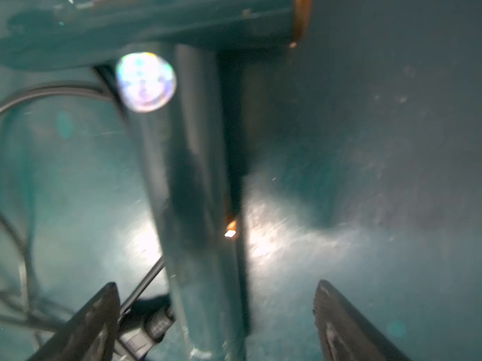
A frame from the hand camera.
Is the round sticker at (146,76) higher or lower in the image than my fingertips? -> higher
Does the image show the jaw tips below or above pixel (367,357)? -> above
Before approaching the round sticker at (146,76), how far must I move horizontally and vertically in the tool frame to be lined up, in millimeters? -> left: 23 mm and up: 77 mm
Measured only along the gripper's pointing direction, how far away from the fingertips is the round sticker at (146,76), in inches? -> 0.7 in
